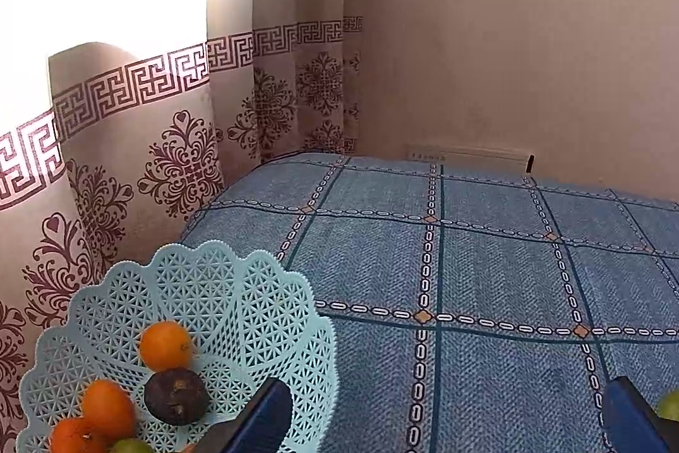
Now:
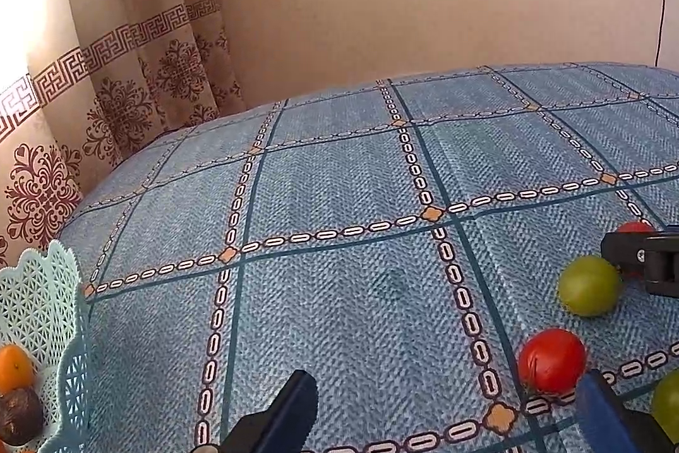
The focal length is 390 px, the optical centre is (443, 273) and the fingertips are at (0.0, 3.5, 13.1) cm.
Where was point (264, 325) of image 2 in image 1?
[463, 387]
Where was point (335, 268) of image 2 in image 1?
[515, 356]
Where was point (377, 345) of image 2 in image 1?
[545, 421]
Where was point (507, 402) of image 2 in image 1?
out of view
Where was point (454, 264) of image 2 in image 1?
[594, 375]
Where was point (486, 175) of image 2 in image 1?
[618, 309]
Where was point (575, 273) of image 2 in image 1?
[670, 399]
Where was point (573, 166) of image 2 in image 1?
[674, 315]
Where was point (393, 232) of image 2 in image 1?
[554, 338]
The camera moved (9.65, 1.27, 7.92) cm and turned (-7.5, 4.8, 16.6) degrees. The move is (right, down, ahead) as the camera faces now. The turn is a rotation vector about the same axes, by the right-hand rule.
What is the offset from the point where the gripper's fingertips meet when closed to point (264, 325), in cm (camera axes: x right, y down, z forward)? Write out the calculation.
Match in image 1: (463, 387)
Lens distortion: too large to triangulate
Depth by eye ≈ 17.6 cm
Right of the camera ≈ -8.7 cm
Down from the camera ≈ 2.5 cm
From the fingertips = (right, down, depth) - fingertips = (-8.7, 2.5, 17.6) - (0.0, 3.5, 13.1) = (-8.7, -1.0, 4.5) cm
Between the fingers? no
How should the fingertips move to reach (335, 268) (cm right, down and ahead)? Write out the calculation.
Match in image 1: (515, 356)
Lens distortion: small
Corrected for the turn = (515, 356) rotated by (7.5, -4.8, -16.6) degrees = (494, 285)
Parallax in x = 494 - 335 = 159 px
Pixels from centre = 494 - 443 = 51 px
Depth = (focal length · move right - pixels from centre · move ahead) / parallax = (390 · 9.65 - 51 · 7.92) / 159 = (3763.5 - 403.92) / 159 = 3359.58 / 159 = 21.1 cm
Right of the camera ≈ -6.0 cm
Down from the camera ≈ -0.3 cm
From the fingertips = (right, down, depth) - fingertips = (-6.0, -0.3, 21.1) - (0.0, 3.5, 13.1) = (-6.0, -3.8, 8.0) cm
Between the fingers? no
